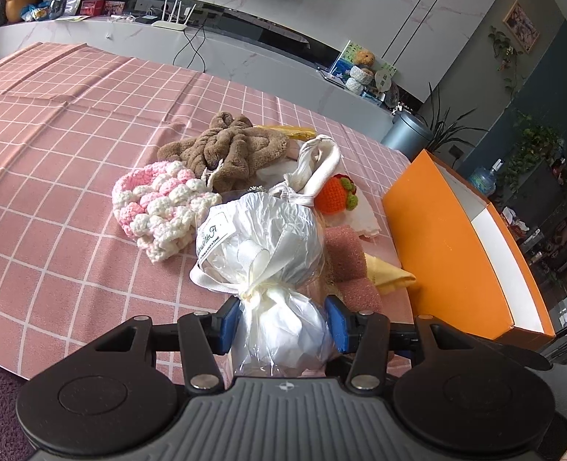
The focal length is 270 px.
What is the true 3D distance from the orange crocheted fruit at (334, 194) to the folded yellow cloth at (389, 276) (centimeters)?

10.2 cm.

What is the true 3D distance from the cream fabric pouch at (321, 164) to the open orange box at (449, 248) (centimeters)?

17.0 cm.

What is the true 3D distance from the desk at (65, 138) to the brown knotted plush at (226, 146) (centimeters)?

21.2 cm.

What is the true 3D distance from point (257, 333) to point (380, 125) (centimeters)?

177.7 cm.

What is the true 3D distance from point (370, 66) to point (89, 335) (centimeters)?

188.0 cm.

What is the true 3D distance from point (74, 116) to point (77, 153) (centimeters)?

9.3 cm.

